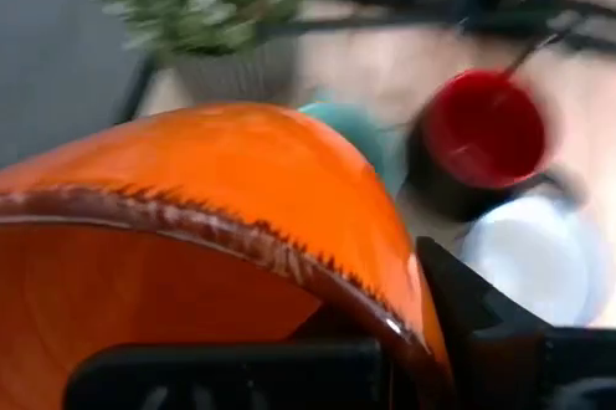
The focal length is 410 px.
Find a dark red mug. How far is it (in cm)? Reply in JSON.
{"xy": [481, 133], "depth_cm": 31.0}
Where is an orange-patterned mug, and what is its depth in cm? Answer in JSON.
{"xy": [199, 224], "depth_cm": 5.6}
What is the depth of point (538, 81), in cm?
48.2
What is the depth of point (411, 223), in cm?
34.7
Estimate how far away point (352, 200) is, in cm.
8.4
